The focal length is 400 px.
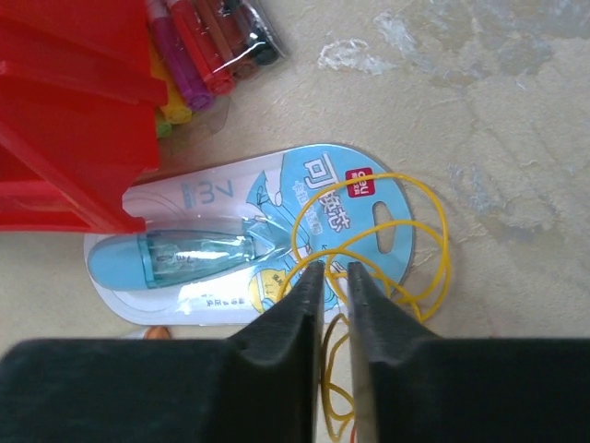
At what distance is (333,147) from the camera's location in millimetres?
174

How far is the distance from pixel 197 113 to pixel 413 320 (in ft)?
0.49

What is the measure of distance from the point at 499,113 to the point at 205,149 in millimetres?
132

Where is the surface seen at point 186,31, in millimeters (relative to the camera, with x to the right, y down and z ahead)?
(-46, -81, 178)

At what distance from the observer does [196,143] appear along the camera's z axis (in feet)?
0.65

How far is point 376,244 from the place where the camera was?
17.2 cm

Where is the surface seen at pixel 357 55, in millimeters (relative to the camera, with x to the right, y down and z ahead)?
(27, -70, 169)

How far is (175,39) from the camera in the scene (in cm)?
18.1

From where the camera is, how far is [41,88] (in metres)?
0.12

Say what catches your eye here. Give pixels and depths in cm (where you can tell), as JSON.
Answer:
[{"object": "red bin", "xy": [34, 111], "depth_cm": 12.3}, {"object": "yellow cable", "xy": [433, 232]}, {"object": "blue pack", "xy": [190, 254], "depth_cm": 18.4}]

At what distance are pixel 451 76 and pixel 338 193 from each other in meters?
0.07

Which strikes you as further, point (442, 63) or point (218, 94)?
point (218, 94)

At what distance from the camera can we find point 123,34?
16.1 cm

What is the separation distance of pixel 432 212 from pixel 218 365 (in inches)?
5.77

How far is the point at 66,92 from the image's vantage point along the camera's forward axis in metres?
0.13

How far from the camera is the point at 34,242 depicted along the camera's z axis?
0.24m

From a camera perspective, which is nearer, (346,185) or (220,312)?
(346,185)

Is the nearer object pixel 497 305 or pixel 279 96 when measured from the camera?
pixel 497 305
